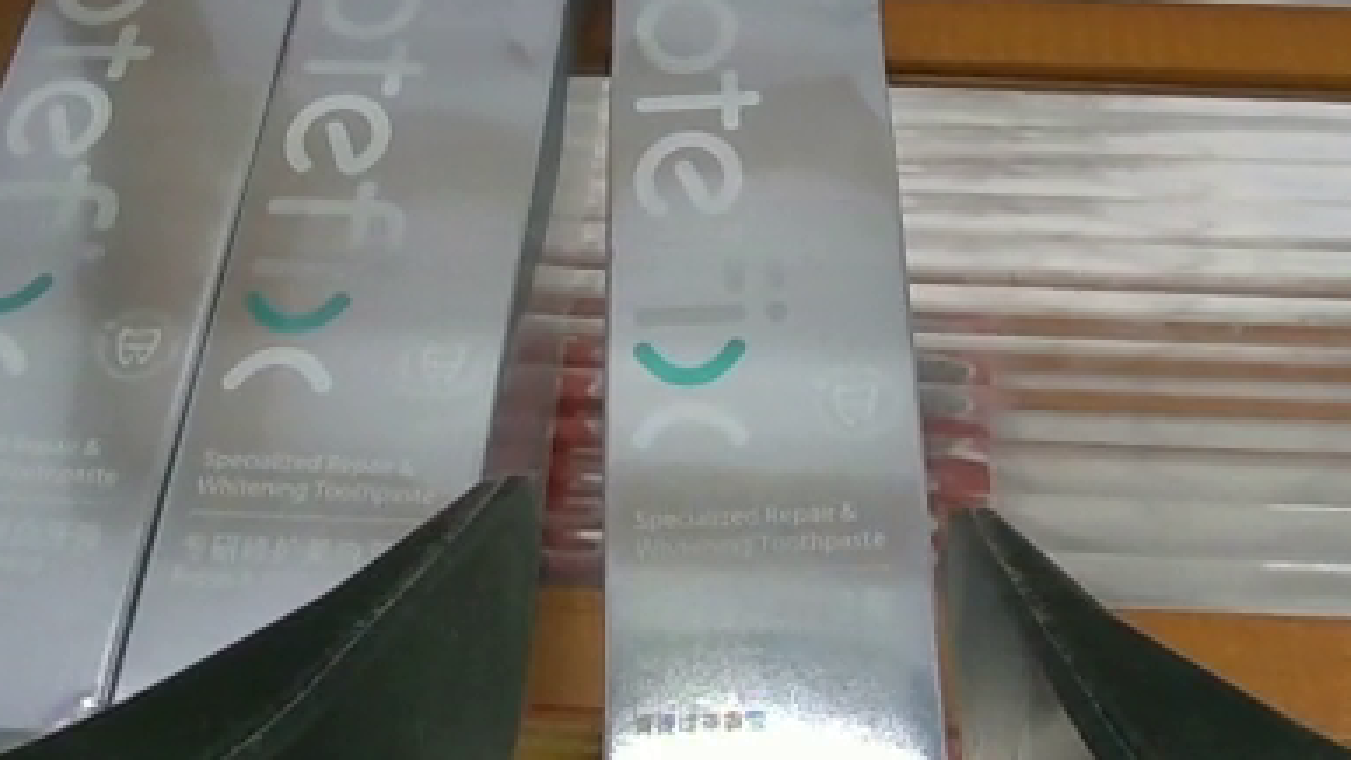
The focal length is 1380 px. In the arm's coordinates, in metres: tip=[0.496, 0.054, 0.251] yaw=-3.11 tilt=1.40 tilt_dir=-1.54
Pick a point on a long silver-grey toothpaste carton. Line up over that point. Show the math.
Long silver-grey toothpaste carton: pixel (768, 600)
Where the gripper would land: (734, 634)
Offset right in the picture ≈ 0.004 m
Offset up in the picture ≈ 0.005 m
Picture right, in the arm's axes = (cos(yaw), sin(yaw)) = (cos(-3.11), sin(-3.11)) = (-1.000, -0.032)
Picture up, in the arm's axes = (-sin(yaw), cos(yaw)) = (0.032, -1.000)
Move = offset right × picture right + offset up × picture up = 0.004 × (-1.000, -0.032) + 0.005 × (0.032, -1.000) = (-0.004, -0.005) m
Target = tip + move = (0.496, 0.054) + (-0.004, -0.005) = (0.492, 0.049) m
Distance to move = √((-0.004)² + (-0.005)²) = 0.006 m
Lined up before moving (within 0.02 m)? 0.006 < 0.02, so yes
